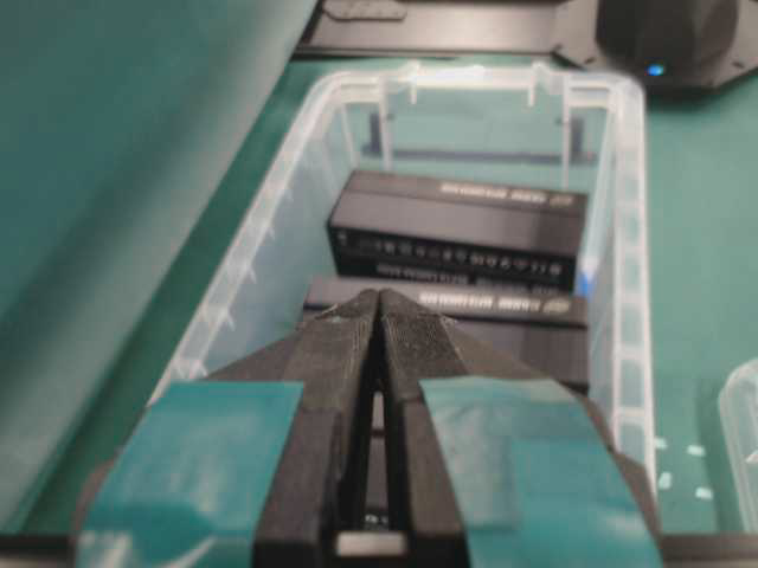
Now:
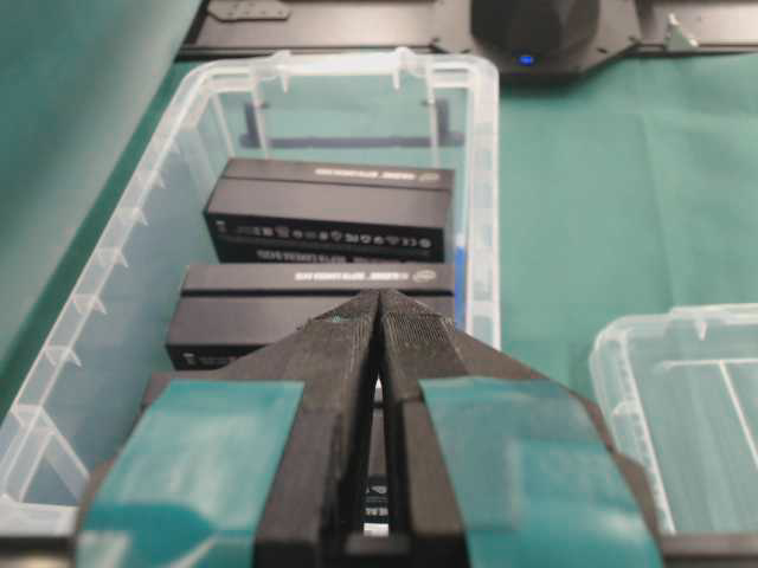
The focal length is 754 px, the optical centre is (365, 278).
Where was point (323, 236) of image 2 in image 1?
[447, 255]
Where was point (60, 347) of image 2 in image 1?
[191, 360]
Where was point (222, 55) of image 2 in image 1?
[336, 55]
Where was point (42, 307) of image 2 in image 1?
[155, 304]
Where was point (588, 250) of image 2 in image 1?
[718, 279]
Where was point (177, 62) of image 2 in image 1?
[291, 61]
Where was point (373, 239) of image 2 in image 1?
[499, 263]
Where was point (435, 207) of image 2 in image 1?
[567, 233]
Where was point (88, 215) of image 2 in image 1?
[202, 215]
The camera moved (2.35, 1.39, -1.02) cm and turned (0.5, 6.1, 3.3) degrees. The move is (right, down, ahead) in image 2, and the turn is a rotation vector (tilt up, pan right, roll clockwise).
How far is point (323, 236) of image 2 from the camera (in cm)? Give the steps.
Same point in image 1: (447, 255)
Lens distortion: small
Corrected for the turn = (447, 255) rotated by (-0.5, -6.1, -3.3) degrees = (365, 259)
Disparity in x = 365 - 323 = 42 px
Pixels from centre = 365 - 365 = 0 px
Depth = (focal length * move right - pixels from centre * move ahead) / disparity = (754 * 2.35 - 0 * (-1.02)) / 42 = (1771.9 - 0) / 42 = 1771.9 / 42 = 42.2 cm
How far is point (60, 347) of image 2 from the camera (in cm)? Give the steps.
Same point in image 1: (191, 360)
Lens distortion: small
Corrected for the turn = (191, 360) rotated by (-0.5, -6.1, -3.3) degrees = (109, 382)
Disparity in x = 109 - 60 = 49 px
Pixels from centre = 109 - 365 = -256 px
Depth = (focal length * move right - pixels from centre * move ahead) / disparity = (754 * 2.35 - (-256) * (-1.02)) / 49 = (1771.9 - 261.12) / 49 = 1510.78 / 49 = 30.8 cm
